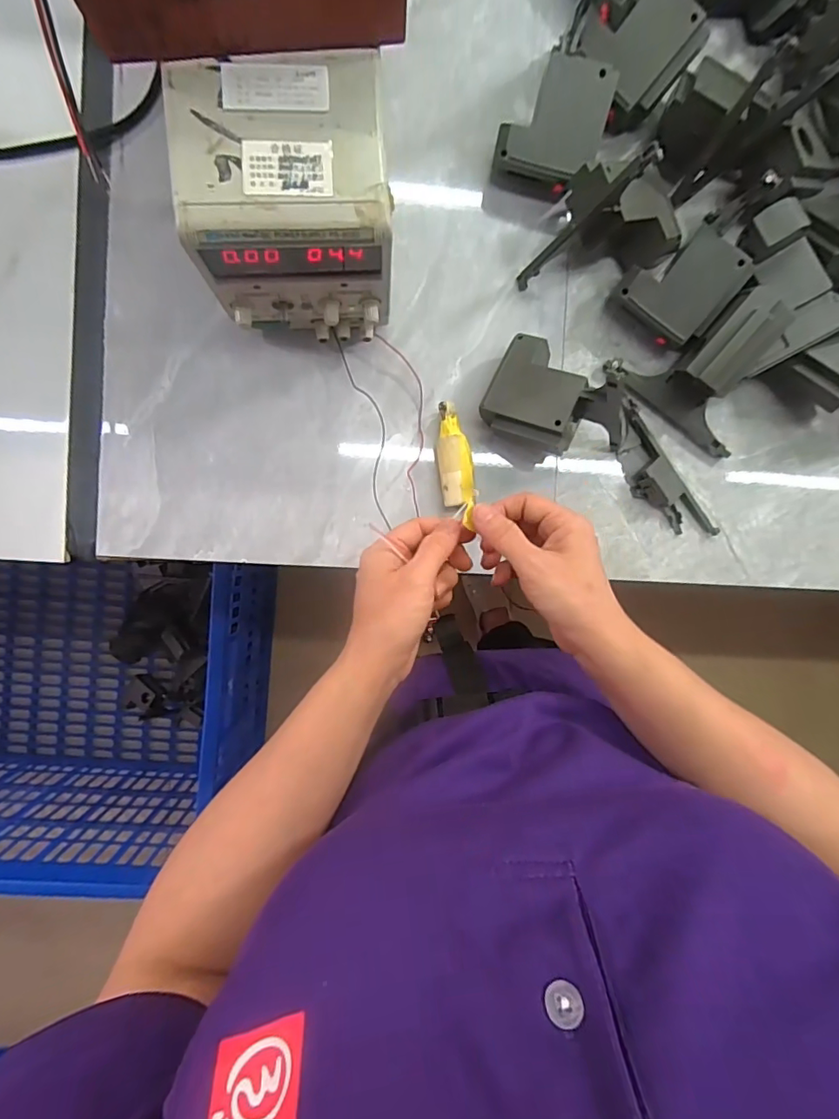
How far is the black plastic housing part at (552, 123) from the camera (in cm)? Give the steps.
Edge pixels: (576, 54), (542, 187)
Actual span ≈ 11.4 cm
Span in the image = √((576 - 542)² + (187 - 54)²) = 137 px
Focal length ≈ 510 px
Depth = focal length × actual span / span in the image = 510 × 11.4 / 137 = 42.4 cm
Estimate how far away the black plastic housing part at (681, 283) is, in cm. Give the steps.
Edge pixels: (722, 236), (644, 324)
Actual span ≈ 9.8 cm
Span in the image = √((722 - 644)² + (324 - 236)²) = 118 px
Depth = focal length × actual span / span in the image = 510 × 9.8 / 118 = 42.4 cm
